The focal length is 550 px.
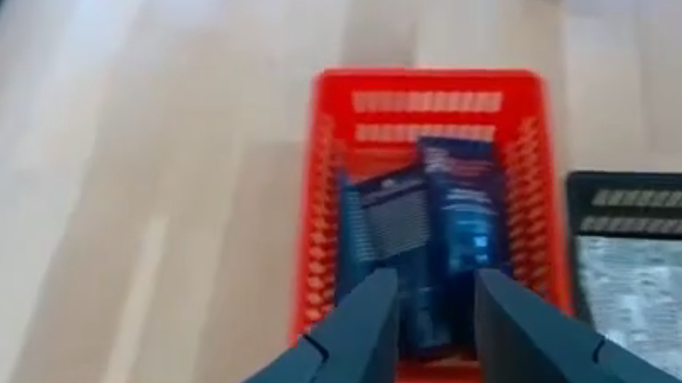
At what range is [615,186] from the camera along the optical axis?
245mm

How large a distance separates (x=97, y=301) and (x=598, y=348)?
11.14 inches

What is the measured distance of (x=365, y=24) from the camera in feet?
1.176

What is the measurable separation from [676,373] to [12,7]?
0.460 meters

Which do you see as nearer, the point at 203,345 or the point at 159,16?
the point at 203,345

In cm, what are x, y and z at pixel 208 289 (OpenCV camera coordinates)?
(-6.9, 5.2, 29.4)

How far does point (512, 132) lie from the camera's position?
282mm

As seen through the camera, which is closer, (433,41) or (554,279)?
(554,279)

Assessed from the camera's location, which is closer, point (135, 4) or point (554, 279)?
point (554, 279)

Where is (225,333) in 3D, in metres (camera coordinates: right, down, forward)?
(-0.058, 0.072, 0.283)

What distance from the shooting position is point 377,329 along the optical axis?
0.250 ft

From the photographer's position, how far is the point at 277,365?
0.221ft

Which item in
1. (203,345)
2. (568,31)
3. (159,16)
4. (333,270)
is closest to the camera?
(333,270)

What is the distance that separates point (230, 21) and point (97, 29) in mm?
90

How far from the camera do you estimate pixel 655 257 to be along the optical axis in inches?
10.54

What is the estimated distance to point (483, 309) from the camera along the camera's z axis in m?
0.092

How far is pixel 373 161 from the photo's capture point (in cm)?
31.2

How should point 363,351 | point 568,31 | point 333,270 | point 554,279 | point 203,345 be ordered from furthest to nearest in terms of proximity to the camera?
point 568,31 → point 203,345 → point 333,270 → point 554,279 → point 363,351

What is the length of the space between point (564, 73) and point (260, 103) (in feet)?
0.617

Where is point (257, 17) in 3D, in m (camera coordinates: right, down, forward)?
(-0.055, -0.115, 0.369)

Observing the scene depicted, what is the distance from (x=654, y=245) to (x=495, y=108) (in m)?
0.109

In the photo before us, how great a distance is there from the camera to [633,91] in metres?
0.318

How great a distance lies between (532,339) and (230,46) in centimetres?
32.6
